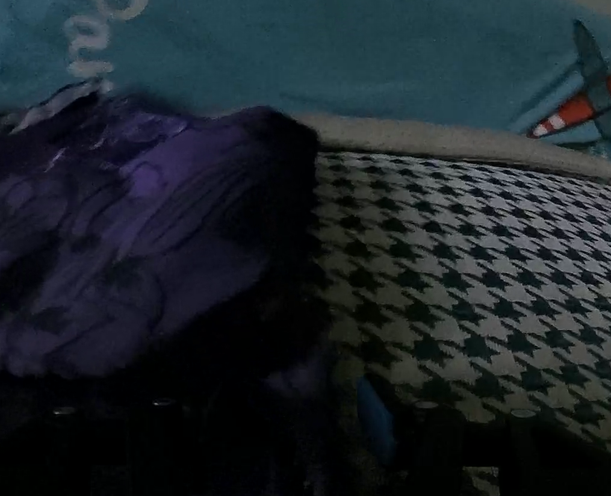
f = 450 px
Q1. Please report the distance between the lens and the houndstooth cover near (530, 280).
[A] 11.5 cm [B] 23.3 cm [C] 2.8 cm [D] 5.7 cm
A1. B

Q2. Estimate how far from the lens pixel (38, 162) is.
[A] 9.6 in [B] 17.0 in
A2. A

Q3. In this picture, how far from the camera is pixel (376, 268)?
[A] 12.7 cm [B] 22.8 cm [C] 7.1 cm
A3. B

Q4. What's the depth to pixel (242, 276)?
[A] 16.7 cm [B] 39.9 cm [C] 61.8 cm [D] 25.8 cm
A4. A

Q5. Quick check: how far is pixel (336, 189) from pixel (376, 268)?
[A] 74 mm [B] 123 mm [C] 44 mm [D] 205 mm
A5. A

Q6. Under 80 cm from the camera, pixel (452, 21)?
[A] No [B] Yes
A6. B

